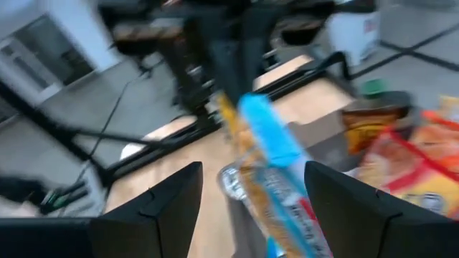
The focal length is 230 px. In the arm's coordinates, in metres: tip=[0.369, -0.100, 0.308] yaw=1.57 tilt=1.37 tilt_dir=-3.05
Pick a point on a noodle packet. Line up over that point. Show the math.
Noodle packet: at (276, 182)
Spot straight below the gripper: (279, 219)
Offset right in the picture ≈ 0.006 m
Offset up in the picture ≈ 0.009 m
Picture right, in the arm's axes = (cos(yaw), sin(yaw)) = (cos(1.57), sin(1.57)) = (0.001, 1.000)
Picture up, in the arm's axes = (-sin(yaw), cos(yaw)) = (-1.000, 0.001)
Move = offset right × picture right + offset up × picture up = 0.006 × (0.001, 1.000) + 0.009 × (-1.000, 0.001) = (-0.009, 0.006) m
Target = tip + move = (0.369, -0.100) + (-0.009, 0.006) = (0.360, -0.094) m
Distance to move = √((-0.009)² + 0.006²) = 0.011 m
Already lined up (within 0.02 m)? 0.011 < 0.02, so yes
